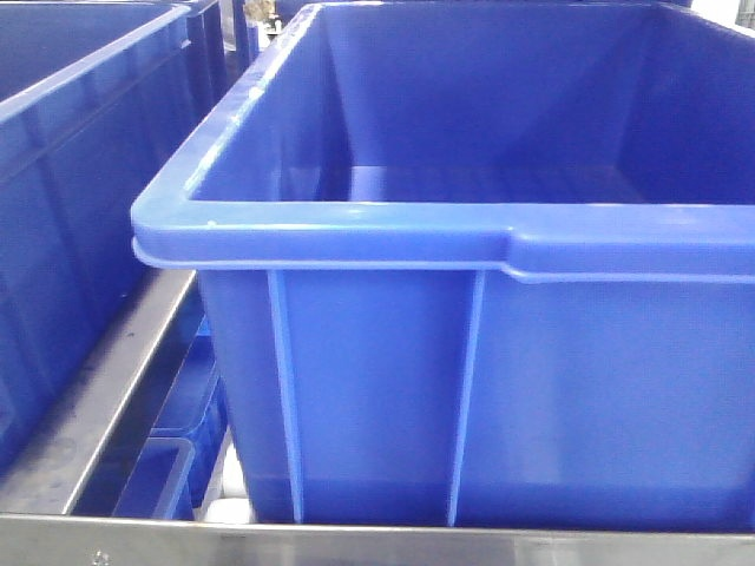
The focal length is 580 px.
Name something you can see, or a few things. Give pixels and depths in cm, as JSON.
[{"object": "large blue crate front", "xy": [526, 202], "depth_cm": 57.5}]
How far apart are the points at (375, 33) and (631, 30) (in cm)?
25.4
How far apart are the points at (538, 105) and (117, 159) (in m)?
0.417
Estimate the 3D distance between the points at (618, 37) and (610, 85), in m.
0.046
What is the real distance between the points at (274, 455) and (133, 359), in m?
0.144
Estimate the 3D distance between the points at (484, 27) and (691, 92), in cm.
20.5
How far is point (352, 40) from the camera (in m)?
0.585
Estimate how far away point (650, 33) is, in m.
0.567
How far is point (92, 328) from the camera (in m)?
0.377
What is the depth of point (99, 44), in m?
0.546
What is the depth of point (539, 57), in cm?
58.5
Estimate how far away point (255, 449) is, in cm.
24.4
